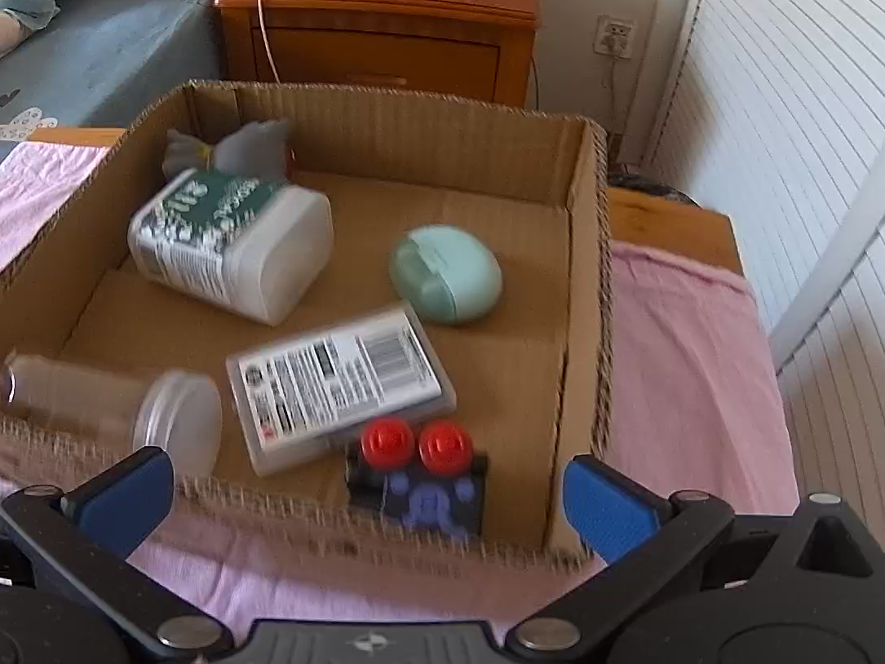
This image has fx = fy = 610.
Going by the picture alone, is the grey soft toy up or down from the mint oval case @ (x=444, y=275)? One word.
up
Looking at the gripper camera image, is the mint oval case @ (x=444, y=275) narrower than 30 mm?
No.
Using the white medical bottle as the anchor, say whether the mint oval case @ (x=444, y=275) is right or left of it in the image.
right
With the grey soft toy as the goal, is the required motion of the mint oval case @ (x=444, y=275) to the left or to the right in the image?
left
